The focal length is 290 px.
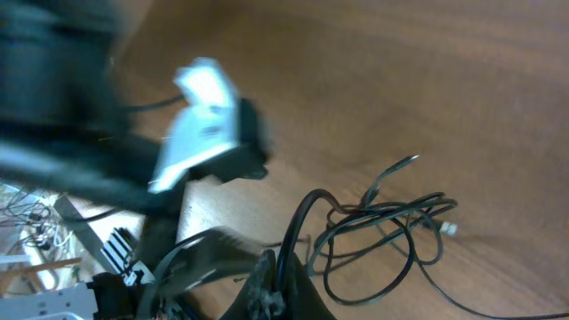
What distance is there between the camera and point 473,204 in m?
0.39

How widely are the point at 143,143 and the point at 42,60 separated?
0.255ft

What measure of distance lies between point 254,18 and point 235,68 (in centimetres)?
12.8

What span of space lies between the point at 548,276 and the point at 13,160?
0.51 metres

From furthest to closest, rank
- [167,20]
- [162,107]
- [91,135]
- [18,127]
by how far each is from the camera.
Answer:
[167,20] > [162,107] > [91,135] > [18,127]

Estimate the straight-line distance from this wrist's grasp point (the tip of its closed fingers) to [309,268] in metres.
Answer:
0.39

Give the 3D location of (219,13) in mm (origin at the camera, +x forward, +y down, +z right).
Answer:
(704, -357, -154)

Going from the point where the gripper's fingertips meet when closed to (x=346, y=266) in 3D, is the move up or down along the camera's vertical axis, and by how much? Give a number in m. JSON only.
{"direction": "down", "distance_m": 0.126}

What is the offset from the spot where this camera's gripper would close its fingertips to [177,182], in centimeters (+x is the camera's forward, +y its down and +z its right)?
(9.4, -1.9, -6.8)

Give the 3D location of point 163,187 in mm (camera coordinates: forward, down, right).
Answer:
(189, 18, -78)

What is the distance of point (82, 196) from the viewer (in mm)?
177

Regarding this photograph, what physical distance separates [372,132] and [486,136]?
15.7 centimetres

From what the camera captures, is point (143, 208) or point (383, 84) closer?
point (143, 208)

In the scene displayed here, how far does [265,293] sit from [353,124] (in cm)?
44.8

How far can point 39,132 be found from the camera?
154mm

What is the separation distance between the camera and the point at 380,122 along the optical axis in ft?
1.53

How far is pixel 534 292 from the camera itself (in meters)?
0.34

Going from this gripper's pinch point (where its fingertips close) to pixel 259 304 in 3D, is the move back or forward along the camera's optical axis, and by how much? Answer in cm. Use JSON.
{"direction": "back", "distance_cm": 3.5}

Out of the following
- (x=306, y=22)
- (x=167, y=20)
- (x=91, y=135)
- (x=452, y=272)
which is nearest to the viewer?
(x=91, y=135)

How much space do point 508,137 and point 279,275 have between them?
0.44 metres

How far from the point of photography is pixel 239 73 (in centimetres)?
62.5

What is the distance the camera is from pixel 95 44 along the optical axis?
139 mm

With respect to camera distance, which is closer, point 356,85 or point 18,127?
point 18,127

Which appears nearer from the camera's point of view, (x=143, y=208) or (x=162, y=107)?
(x=143, y=208)

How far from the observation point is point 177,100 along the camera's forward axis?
2.250ft

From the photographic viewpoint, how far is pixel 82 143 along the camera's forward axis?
171 mm

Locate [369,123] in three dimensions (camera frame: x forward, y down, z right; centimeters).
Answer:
(47.5, -5.9, 14.4)
